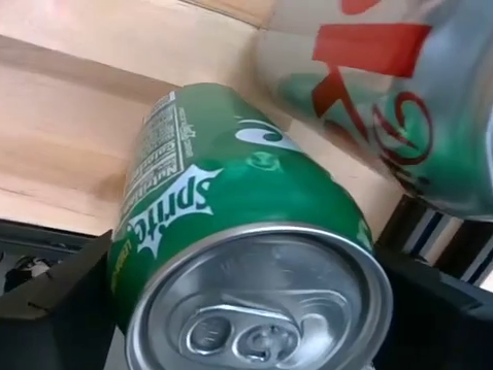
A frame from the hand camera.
Input: Which way does the green Sprite can seen at (231, 207) slide in the picture if it's pulled away from the Diet Coke can seen at (365, 94), left or right?
Output: left
Input: To close the gap between the green Sprite can seen at (231, 207) and the Diet Coke can seen at (365, 94) by moving only the Diet Coke can seen at (365, 94), which way should the arm slide it in the image, right or left?
Output: left
Input: Plotting raw top-origin pixel (x, y) centers on a standard y-up chart, which point sits nearer the chart's bottom, the Diet Coke can seen at (365, 94) or the green Sprite can seen at (231, 207)?
Output: the Diet Coke can
